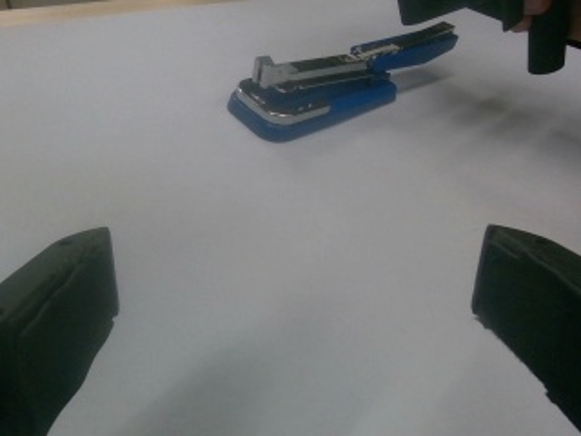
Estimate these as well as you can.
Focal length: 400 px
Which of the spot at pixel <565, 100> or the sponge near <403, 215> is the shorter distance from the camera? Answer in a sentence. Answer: No sponge in view, so I can't say.
Check: the spot at pixel <561, 373> nearer than 30 mm to camera? Reply YES or NO. Answer: NO
What distance separates the spot at pixel <507, 44> from the camera in millimetres? Answer in a sentence. Answer: From the lens, the spot at pixel <507, 44> is about 470 mm away.
What's nearer the camera in this picture, the stapler near <315, 86> or the spot at pixel <164, 233>? Answer in a sentence. Answer: Depth-wise, of the stapler near <315, 86> and the spot at pixel <164, 233>, the nearer is the spot at pixel <164, 233>.
